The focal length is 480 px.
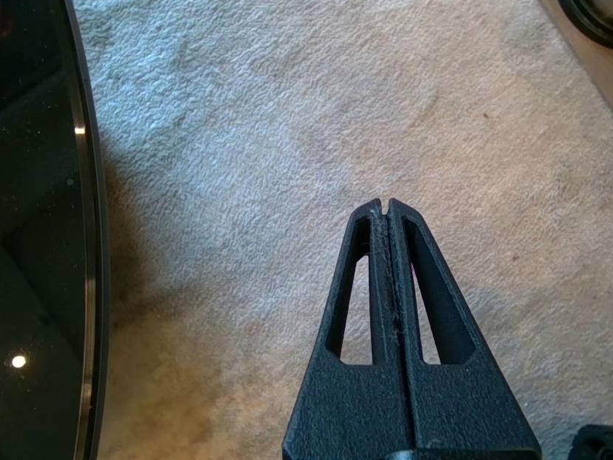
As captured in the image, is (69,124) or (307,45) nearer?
(69,124)

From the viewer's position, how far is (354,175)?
0.630 meters

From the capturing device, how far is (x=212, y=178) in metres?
0.640

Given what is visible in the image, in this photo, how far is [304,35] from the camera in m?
0.639

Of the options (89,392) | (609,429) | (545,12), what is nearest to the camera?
(89,392)

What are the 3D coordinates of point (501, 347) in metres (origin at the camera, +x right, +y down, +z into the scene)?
(0.253, 0.153, 0.612)

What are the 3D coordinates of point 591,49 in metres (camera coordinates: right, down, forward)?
(0.375, -0.238, 0.618)

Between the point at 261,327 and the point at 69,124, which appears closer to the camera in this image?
the point at 69,124

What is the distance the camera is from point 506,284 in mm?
615

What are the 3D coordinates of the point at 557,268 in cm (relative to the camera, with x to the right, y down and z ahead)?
(32.8, 5.1, 61.1)

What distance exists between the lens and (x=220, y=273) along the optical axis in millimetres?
635

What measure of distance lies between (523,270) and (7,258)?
57.5cm

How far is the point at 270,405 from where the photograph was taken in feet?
2.052

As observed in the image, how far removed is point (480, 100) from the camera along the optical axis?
24.56 inches

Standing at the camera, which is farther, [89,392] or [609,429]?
[609,429]

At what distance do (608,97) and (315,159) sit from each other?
39.5 centimetres

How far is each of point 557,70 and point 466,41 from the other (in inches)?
4.94

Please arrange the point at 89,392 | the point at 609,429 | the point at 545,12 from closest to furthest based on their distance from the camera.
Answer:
the point at 89,392 < the point at 609,429 < the point at 545,12

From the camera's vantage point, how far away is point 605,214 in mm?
609

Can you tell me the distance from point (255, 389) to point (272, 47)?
1.453 ft

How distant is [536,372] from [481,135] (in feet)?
1.039

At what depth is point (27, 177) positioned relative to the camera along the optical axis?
8.11 inches

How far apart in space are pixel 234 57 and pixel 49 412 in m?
0.534
